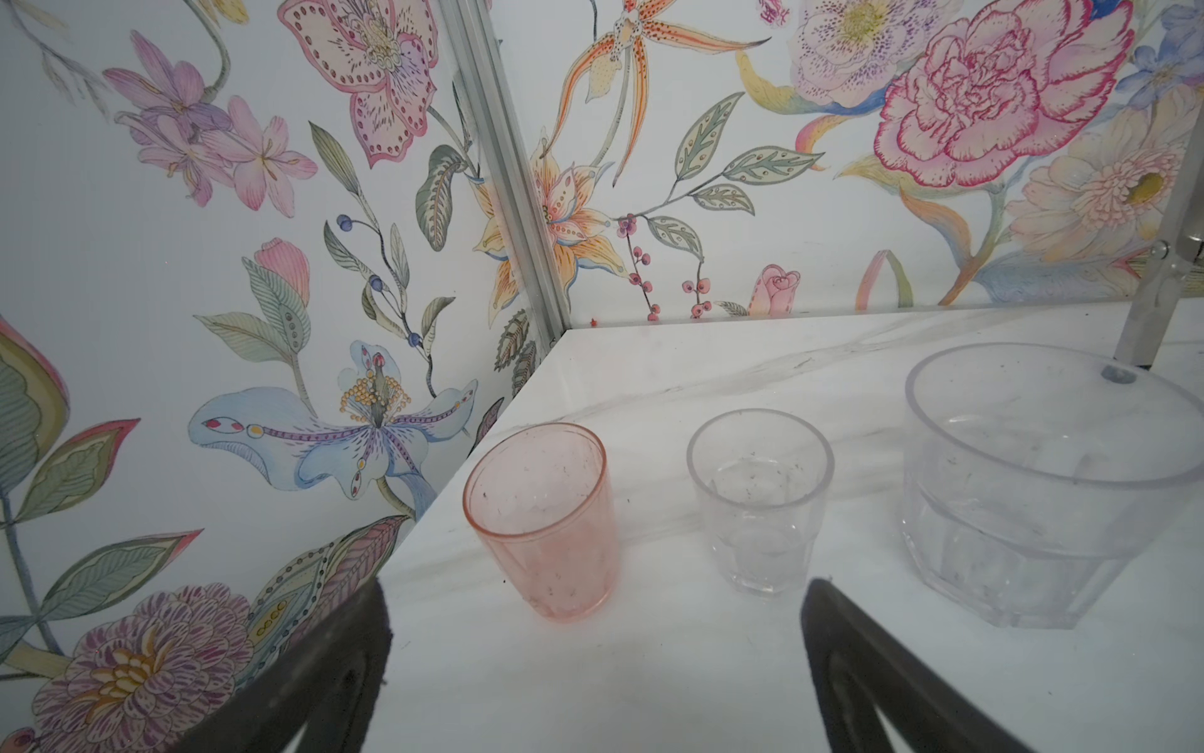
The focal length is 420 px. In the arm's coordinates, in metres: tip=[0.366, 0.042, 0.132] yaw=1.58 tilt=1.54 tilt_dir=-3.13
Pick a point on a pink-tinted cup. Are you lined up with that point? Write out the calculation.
Pink-tinted cup: pixel (570, 553)
Spot straight below the gripper: below the image
Gap right in the image ≈ -0.024 m
Gap up in the image ≈ 0.074 m
Image right, in the arm's axes = (cos(yaw), sin(yaw)) = (cos(1.58), sin(1.58)) = (-0.009, 1.000)
Image up, in the arm's axes = (-sin(yaw), cos(yaw)) = (-1.000, -0.009)
Move = gap right * image right + gap up * image up = -0.024 * (-0.009, 1.000) + 0.074 * (-1.000, -0.009) = (-0.074, -0.025) m
New position = tip + move = (0.366, 0.042) + (-0.074, -0.025) = (0.292, 0.017) m
Length of the move = sqrt((-0.074)^2 + (-0.025)^2) = 0.078 m
Lined up (within 0.02 m)? 0.078 >= 0.02, so no
